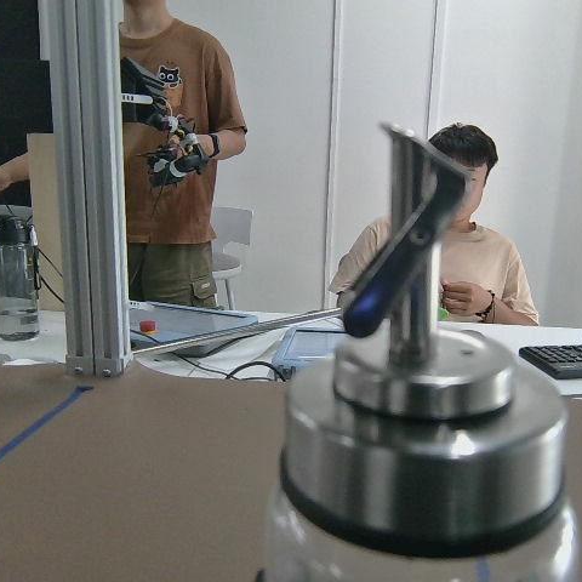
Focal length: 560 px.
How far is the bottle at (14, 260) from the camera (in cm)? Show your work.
Real size ≈ 23.7 cm
Edge pixels: (9, 216), (23, 339)
Size in the image = √((23 - 9)² + (339 - 216)²) = 124 px
Depth = focal length · real size / size in the image = 560 · 23.7 / 124 = 107.0 cm
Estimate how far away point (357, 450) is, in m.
0.199
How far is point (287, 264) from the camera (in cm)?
259.3
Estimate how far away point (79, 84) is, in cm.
57.5
